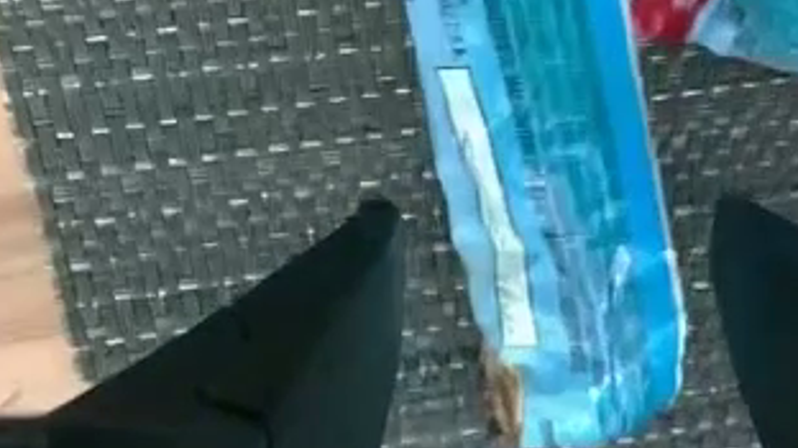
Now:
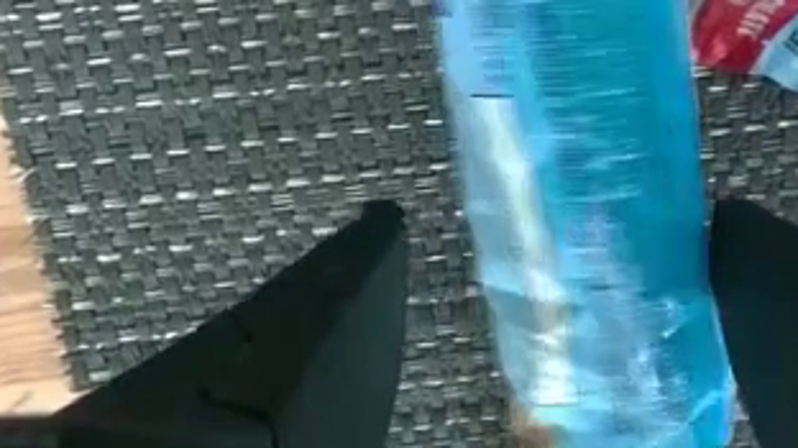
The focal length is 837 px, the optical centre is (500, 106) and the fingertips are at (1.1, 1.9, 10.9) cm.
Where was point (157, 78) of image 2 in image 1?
[149, 53]
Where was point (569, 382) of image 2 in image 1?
[530, 325]
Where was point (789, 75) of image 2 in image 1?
[718, 42]
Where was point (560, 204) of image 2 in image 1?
[517, 162]
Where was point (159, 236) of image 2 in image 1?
[152, 200]
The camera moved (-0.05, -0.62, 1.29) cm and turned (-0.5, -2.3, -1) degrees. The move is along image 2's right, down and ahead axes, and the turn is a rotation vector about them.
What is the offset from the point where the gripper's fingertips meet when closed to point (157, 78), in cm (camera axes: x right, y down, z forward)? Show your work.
Match in image 1: (149, 53)
Lens distortion: small
With the camera's turn undone = (149, 53) rotated by (0.5, 2.3, 1) degrees = (189, 41)
Disparity in y = 41 - 78 = -37 px
Pixels from centre = 41 - 106 = -65 px
Depth = (focal length * move down - pixels from centre * move ahead) / disparity = (837 * (-0.62) - (-65) * 1.29) / (-37) = (-518.94 - (-83.85)) / (-37) = -435.09 / (-37) = 11.8 cm
Right of the camera = (x - centre x) * depth / focal length = (157 - 500) * 11.8 / 837 = -4.8 cm
Down from the camera = (y - centre y) * depth / focal length = (78 - 106) * 11.8 / 837 = -0.4 cm
Offset = (right, down, depth) - fingertips = (-4.8, -0.4, 11.8) - (1.1, 1.9, 10.9) = (-5.9, -2.3, 0.9) cm
If I closed now, would that point be between the fingertips? no
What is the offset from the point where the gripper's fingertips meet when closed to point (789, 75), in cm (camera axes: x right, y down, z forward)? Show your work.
Match in image 1: (718, 42)
Lens distortion: small
With the camera's turn undone = (718, 42) rotated by (0.5, 2.3, 1) degrees = (756, 38)
Disparity in y = 38 - 75 = -37 px
Pixels from centre = 38 - 106 = -68 px
Depth = (focal length * move down - pixels from centre * move ahead) / disparity = (837 * (-0.62) - (-68) * 1.29) / (-37) = (-518.94 - (-87.72)) / (-37) = -431.22 / (-37) = 11.7 cm
Right of the camera = (x - centre x) * depth / focal length = (789 - 500) * 11.7 / 837 = 4.0 cm
Down from the camera = (y - centre y) * depth / focal length = (75 - 106) * 11.7 / 837 = -0.4 cm
Offset = (right, down, depth) - fingertips = (4.0, -0.4, 11.7) - (1.1, 1.9, 10.9) = (2.9, -2.3, 0.8) cm
If I closed now, would that point be between the fingertips? no
